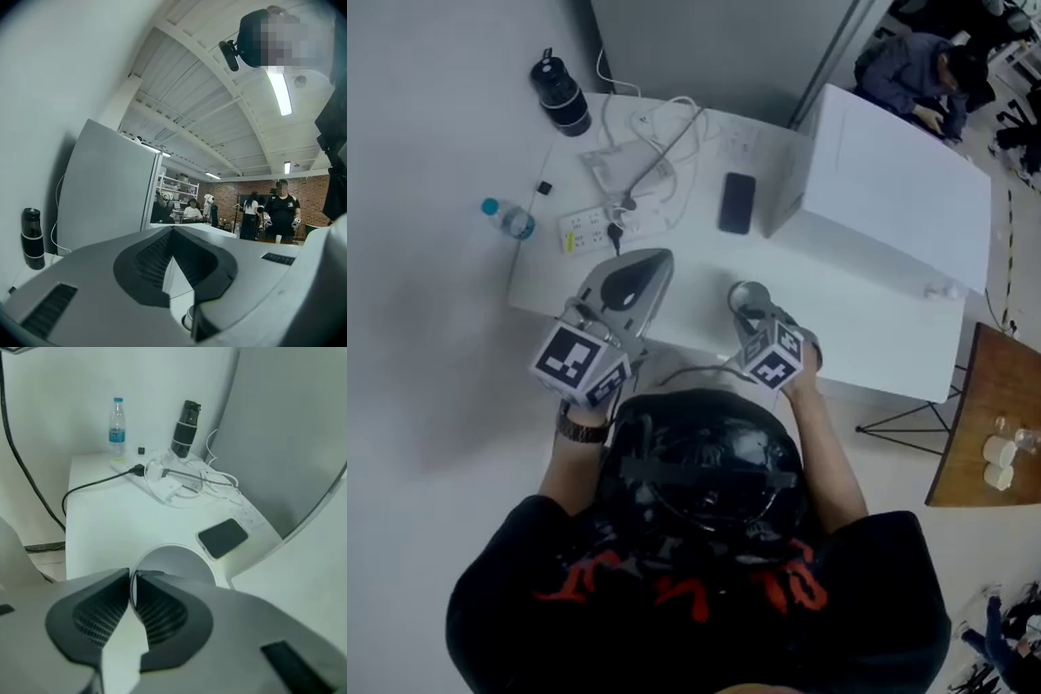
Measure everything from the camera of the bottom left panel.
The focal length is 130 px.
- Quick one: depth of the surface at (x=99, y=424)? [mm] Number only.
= 371
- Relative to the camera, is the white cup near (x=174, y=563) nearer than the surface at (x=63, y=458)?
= Yes
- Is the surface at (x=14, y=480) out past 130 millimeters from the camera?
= Yes
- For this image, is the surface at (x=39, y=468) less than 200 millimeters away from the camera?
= No
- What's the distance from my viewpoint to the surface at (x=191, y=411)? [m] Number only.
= 0.463
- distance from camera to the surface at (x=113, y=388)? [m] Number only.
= 0.296
